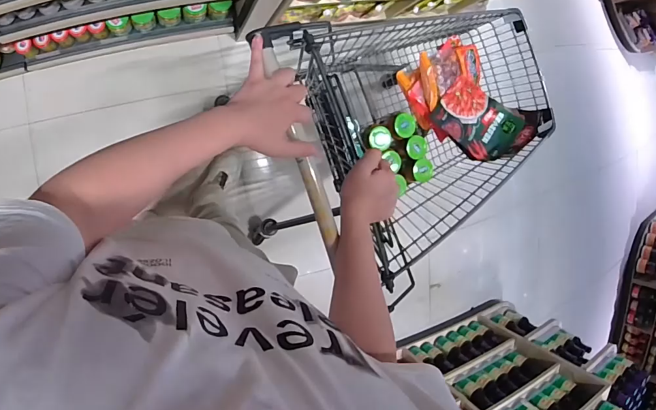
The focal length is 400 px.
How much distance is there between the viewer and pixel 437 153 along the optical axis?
1215 millimetres

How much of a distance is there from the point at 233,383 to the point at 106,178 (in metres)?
0.26

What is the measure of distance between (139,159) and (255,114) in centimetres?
17.0

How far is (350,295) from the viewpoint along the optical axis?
55.7 centimetres

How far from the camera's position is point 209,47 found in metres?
1.30

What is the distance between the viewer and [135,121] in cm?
126.4

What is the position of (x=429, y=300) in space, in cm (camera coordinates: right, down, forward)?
(50.4, 45.3, 184.6)

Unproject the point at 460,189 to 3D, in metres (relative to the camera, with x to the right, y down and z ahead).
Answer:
(0.340, -0.029, 0.981)

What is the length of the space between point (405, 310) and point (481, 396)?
611 mm

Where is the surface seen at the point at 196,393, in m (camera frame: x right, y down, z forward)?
(-0.066, 0.108, 0.201)

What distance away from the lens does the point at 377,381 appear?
0.980 ft

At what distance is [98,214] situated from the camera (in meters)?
0.33

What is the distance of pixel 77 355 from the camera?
0.553 ft

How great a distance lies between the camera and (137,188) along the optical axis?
38.3cm

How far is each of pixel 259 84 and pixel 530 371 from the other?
1.51 metres

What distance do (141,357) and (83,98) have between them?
1321 mm

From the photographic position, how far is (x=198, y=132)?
457 mm

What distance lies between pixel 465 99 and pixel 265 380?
1022 millimetres
